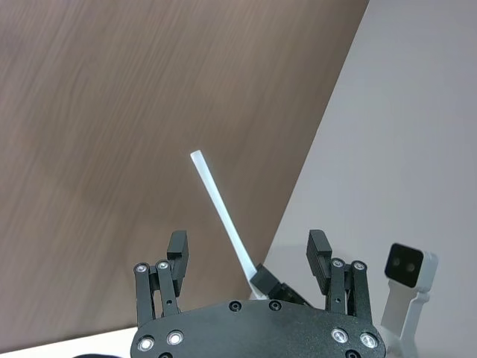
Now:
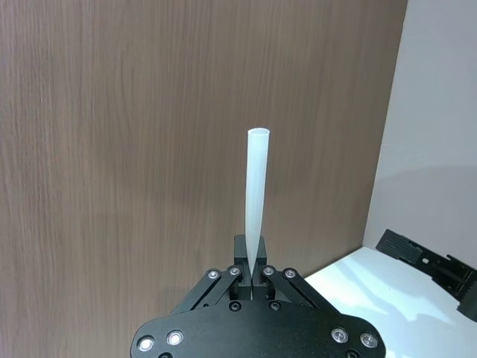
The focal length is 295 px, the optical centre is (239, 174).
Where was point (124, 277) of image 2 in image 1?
[41, 254]
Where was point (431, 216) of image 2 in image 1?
hidden
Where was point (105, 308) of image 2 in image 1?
[12, 280]
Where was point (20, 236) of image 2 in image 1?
out of view
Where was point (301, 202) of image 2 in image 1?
[221, 234]
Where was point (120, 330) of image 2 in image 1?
[19, 306]
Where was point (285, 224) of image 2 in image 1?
[202, 249]
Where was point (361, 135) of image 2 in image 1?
[284, 191]
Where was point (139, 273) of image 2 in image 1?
[56, 254]
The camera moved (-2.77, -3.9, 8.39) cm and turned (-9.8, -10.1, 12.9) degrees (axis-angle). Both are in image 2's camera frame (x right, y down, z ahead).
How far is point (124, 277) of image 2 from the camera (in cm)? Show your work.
Match in image 1: (41, 254)
Lens distortion: small
Corrected for the turn = (41, 254) rotated by (9.8, 10.1, -12.9) degrees = (129, 229)
Disparity in y = 229 - 277 = -48 px
Pixels from centre = 229 - 174 = 55 px
Depth = (focal length × move down - pixels from centre × move ahead) / disparity = (295 × (-3.9) - 55 × 8.39) / (-48) = (-1150.5 - 461.45) / (-48) = -1611.95 / (-48) = 33.6 cm
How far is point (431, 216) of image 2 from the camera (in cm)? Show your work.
Match in image 1: hidden, so can't triangulate
Estimated depth ≈ 62.8 cm
